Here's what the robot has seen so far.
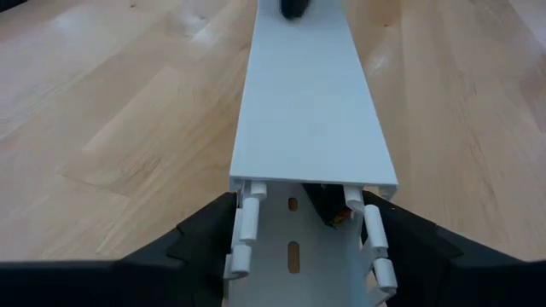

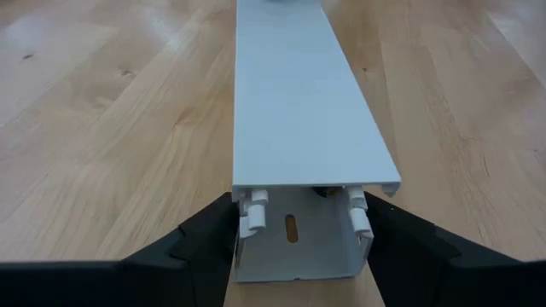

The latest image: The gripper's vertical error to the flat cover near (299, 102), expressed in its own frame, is four centimetres up.
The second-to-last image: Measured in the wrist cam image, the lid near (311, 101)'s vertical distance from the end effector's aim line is four centimetres up.
